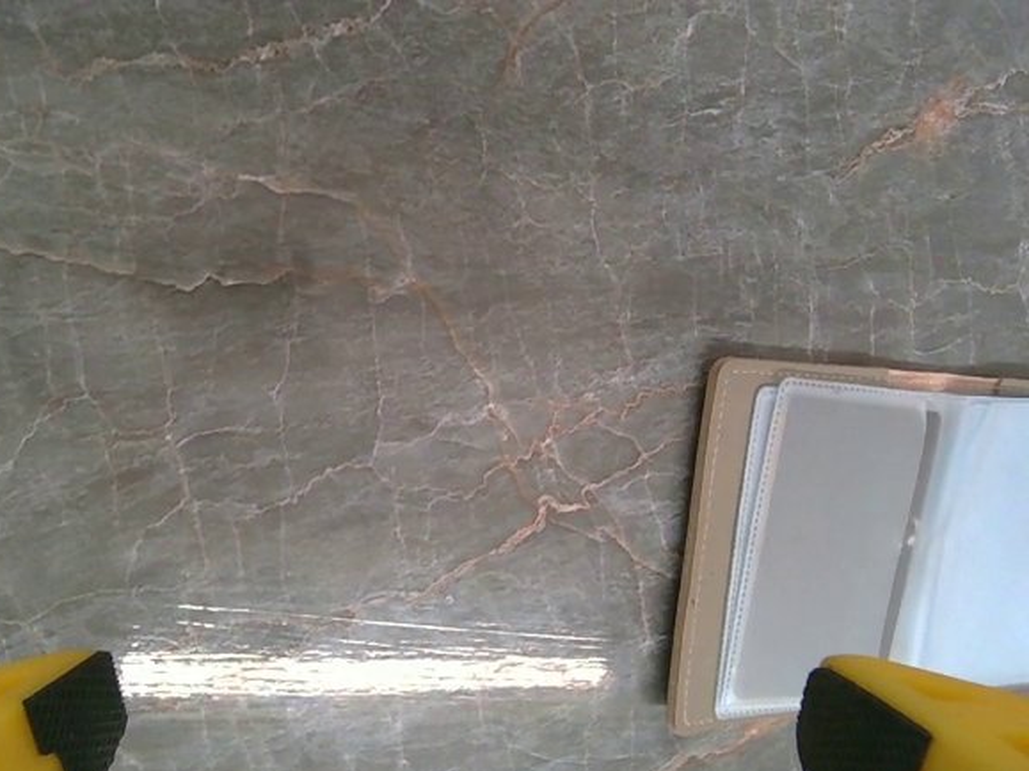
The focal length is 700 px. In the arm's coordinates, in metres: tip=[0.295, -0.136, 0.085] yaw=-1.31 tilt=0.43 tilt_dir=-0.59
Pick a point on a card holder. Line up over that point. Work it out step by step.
Card holder: pixel (880, 492)
Where the gripper would land: (359, 523)
Error right in the picture ≈ 0.144 m
Error up in the picture ≈ -0.003 m
Picture right, in the arm's axes = (cos(yaw), sin(yaw)) = (cos(-1.31), sin(-1.31)) = (0.258, -0.966)
Picture up, in the arm's axes = (-sin(yaw), cos(yaw)) = (0.966, 0.258)
Move = error right × picture right + error up × picture up = 0.144 × (0.258, -0.966) + (-0.003) × (0.966, 0.258) = (0.034, -0.140) m
Goal = tip + move = (0.295, -0.136) + (0.034, -0.140) = (0.329, -0.276) m
Length of the move = √(0.034² + (-0.140)²) = 0.144 m
Lined up before moving (within 0.02 m)? 0.144 ≥ 0.02, so no
